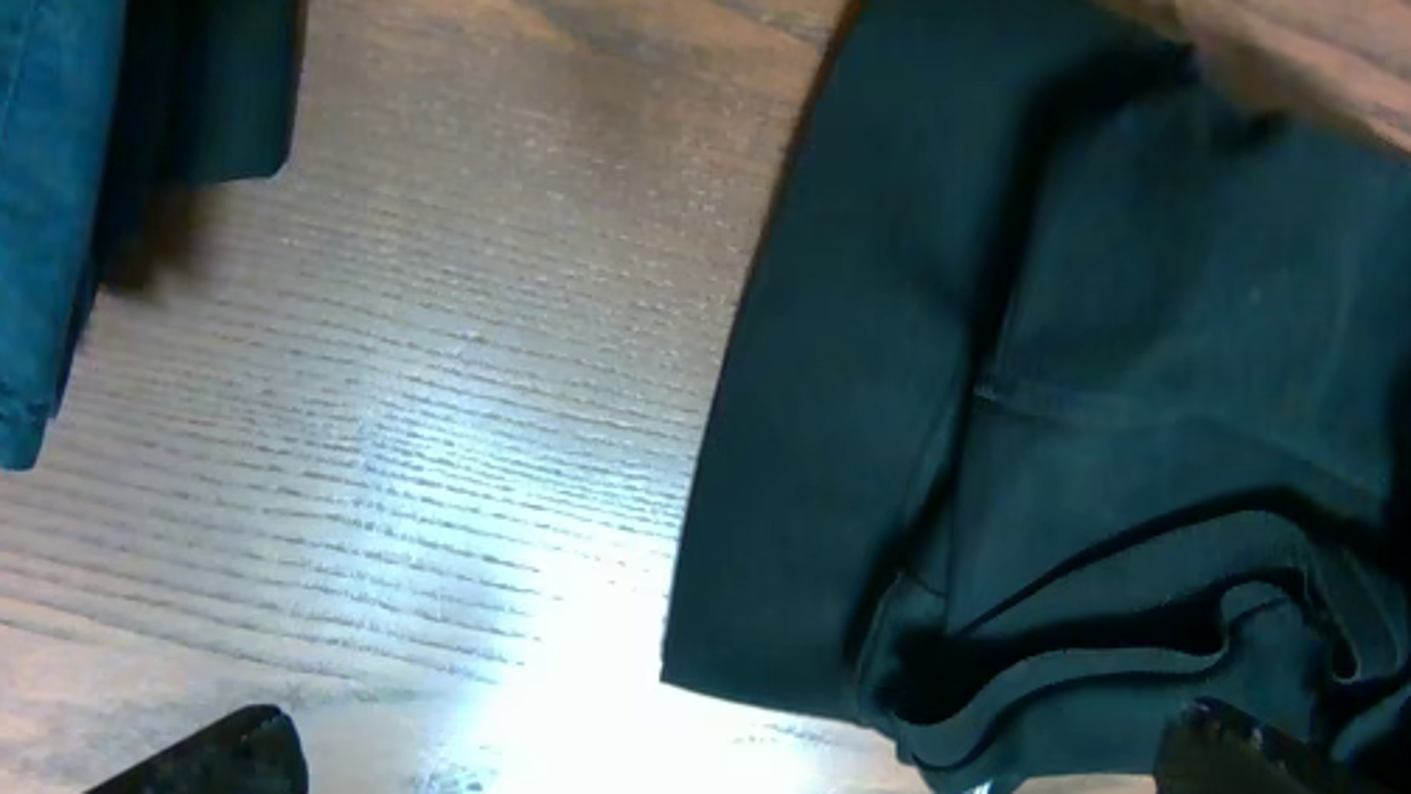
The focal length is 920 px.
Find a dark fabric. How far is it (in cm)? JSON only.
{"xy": [1165, 441], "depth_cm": 25.8}
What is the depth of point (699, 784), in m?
0.283
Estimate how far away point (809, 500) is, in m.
0.257
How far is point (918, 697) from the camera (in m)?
0.272
